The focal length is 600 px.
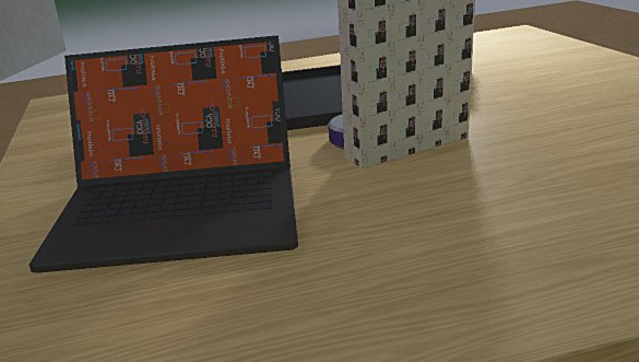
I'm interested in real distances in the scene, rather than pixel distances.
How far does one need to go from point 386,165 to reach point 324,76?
1.625ft

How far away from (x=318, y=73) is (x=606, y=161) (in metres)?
0.655

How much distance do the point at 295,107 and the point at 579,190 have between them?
55.0 centimetres

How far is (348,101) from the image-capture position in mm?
877

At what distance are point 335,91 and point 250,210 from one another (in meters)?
0.526

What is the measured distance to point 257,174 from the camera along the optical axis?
2.857 ft

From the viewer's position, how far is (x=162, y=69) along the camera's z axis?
87.7cm

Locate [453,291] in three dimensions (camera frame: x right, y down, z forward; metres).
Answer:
(0.137, 0.113, 0.620)

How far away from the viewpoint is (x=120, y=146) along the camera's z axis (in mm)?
876

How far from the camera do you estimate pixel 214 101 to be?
882 millimetres

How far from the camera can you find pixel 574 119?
1.019 metres

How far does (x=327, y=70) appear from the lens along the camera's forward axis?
1337 millimetres

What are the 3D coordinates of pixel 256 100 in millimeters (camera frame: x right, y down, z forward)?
(-95, -121, 885)

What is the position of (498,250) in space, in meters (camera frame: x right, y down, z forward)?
(0.200, 0.078, 0.681)

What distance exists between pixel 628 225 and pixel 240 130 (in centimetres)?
52.0

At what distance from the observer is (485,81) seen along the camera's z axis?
1236 mm

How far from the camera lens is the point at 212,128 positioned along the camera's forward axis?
883mm

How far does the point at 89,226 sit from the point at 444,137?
21.50 inches
